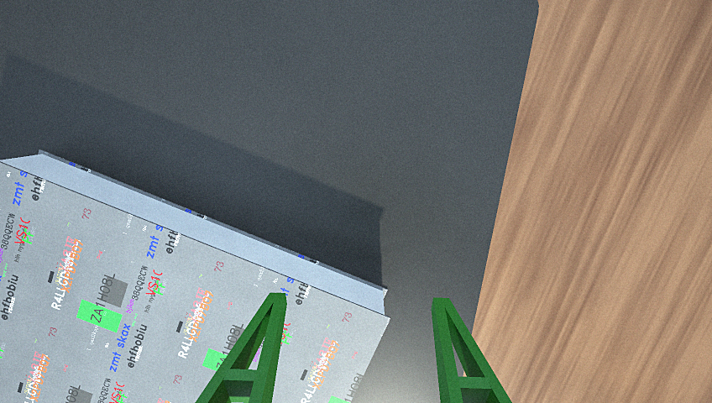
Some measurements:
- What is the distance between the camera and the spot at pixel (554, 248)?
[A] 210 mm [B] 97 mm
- [A]
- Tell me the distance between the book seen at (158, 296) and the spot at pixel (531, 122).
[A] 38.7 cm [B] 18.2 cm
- [B]
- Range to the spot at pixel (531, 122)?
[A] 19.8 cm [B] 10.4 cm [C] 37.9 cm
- [A]
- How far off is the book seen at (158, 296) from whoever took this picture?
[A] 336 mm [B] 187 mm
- [B]
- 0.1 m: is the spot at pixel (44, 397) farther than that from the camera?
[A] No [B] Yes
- [B]
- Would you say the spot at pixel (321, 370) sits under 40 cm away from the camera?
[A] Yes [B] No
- [A]
